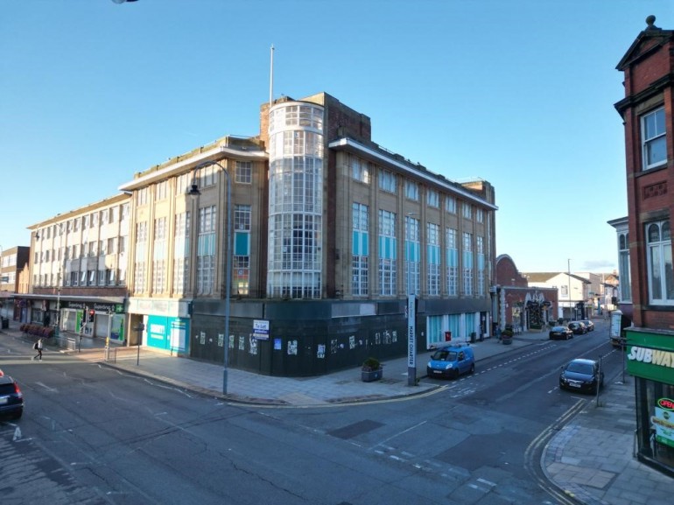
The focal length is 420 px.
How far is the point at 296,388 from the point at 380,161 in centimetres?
1830

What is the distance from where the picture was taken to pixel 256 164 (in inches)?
1181

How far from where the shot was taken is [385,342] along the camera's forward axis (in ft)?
98.2

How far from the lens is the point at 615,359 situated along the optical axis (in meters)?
32.9

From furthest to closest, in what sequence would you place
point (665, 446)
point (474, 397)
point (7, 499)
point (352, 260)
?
1. point (352, 260)
2. point (474, 397)
3. point (665, 446)
4. point (7, 499)

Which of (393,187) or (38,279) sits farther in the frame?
(38,279)

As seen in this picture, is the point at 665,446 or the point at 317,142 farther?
the point at 317,142

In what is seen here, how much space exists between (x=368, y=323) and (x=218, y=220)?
1266cm

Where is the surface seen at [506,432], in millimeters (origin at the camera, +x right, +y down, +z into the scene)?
(5731, 6101, 14359)

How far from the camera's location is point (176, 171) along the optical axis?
109ft

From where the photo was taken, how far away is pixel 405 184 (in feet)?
118

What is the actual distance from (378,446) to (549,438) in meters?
5.89

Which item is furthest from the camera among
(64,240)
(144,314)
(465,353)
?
(64,240)

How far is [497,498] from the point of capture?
9477 mm

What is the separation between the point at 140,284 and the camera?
37.6m

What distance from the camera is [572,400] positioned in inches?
755

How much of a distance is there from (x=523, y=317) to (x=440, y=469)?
157 feet

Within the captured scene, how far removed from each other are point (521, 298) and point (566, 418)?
39338 mm

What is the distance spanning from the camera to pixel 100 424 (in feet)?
46.9

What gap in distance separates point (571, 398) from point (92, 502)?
19169 mm

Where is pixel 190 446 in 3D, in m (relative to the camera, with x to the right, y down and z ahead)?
(-4.23, 5.60, 12.23)

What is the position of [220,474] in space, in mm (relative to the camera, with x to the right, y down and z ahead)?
(-2818, 5361, 10234)

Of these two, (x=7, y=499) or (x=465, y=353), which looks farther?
(x=465, y=353)
